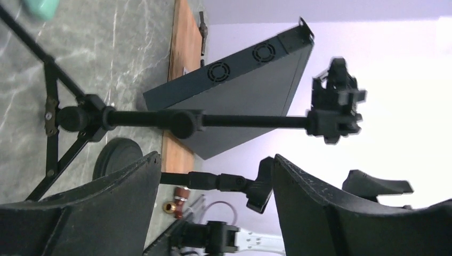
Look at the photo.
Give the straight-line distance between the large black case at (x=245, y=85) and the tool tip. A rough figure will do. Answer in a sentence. Right now, the large black case at (x=245, y=85) is 27 centimeters from the gripper tips.
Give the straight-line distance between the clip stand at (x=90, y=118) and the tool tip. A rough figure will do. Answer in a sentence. Right now, the clip stand at (x=90, y=118) is 12 centimeters from the gripper tips.
